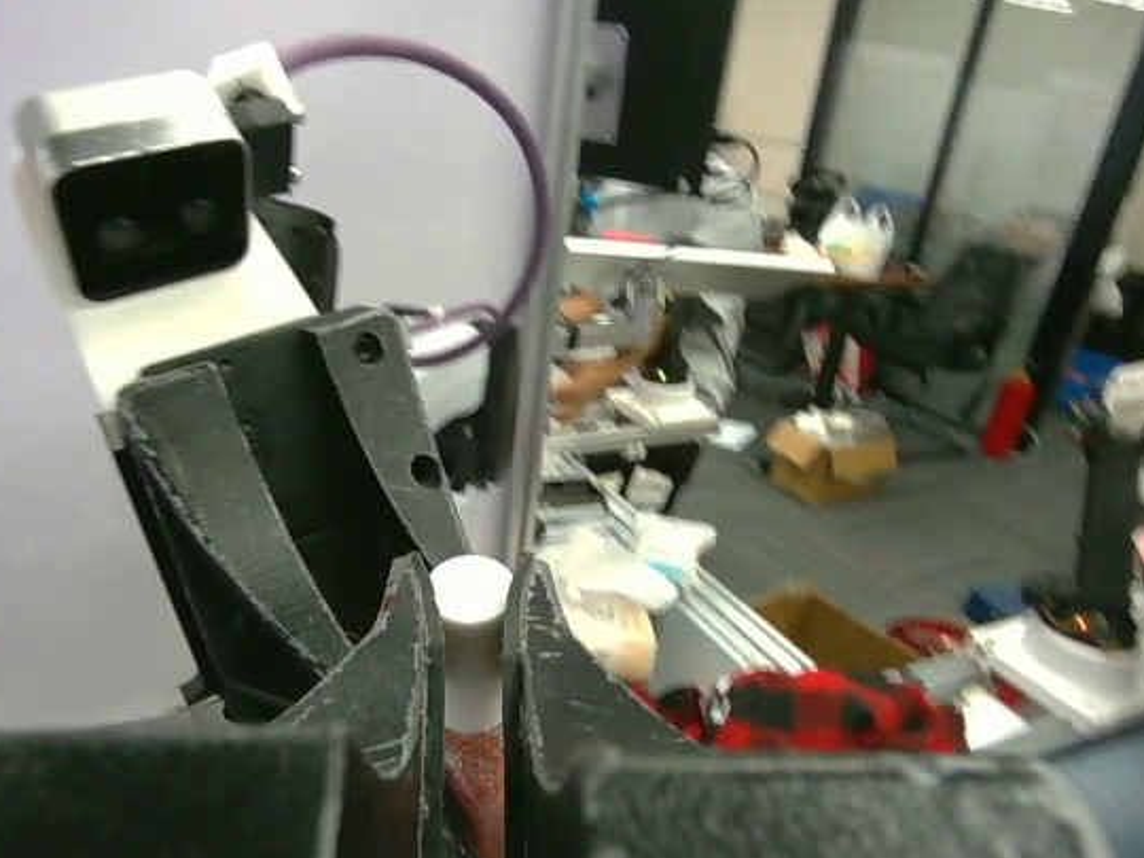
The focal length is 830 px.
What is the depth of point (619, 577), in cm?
88.8
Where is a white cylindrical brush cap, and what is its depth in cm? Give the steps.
Pixel: (471, 585)
Edge pixels: (471, 556), (471, 731)
Size in the image = 731 - 556 = 175 px
Actual size ≈ 3.1 cm
Depth = focal length × actual size / size in the image = 830 × 3.1 / 175 = 14.7 cm
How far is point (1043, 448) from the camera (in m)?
3.923
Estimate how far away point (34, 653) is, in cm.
77.7
